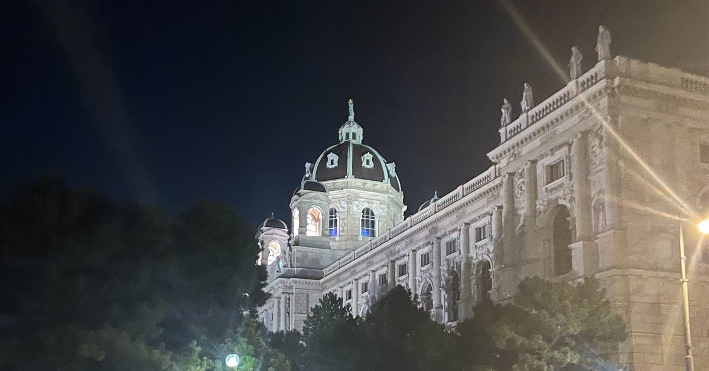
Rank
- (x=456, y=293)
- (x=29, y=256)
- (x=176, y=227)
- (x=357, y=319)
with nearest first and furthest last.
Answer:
1. (x=29, y=256)
2. (x=176, y=227)
3. (x=357, y=319)
4. (x=456, y=293)

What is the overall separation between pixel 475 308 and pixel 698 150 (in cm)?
1251

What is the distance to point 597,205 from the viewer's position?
3638cm

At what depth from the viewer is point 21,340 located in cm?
2894

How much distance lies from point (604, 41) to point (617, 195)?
7020 mm

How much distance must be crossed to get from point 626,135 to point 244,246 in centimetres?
1746

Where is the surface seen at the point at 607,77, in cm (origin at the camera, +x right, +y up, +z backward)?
(1106, 471, -3616)

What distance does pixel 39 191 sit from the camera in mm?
30719

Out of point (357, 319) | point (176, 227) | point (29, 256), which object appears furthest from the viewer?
point (357, 319)

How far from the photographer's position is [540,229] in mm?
40500

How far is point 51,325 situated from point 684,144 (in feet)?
90.0

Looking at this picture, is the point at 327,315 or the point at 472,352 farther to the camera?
the point at 327,315

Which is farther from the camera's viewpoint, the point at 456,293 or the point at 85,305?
the point at 456,293

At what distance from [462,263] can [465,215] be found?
324 cm

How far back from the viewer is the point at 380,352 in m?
38.5

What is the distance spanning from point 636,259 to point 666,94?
25.6 ft

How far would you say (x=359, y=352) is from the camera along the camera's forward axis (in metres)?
39.7

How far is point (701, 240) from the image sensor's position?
116 feet

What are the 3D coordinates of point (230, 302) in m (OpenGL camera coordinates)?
(-5.43, -5.12, -36.12)

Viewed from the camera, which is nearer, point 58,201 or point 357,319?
point 58,201

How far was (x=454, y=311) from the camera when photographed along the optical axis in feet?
184

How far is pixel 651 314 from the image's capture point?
3438cm

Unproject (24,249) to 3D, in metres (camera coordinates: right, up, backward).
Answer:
(-11.85, -2.28, -29.73)
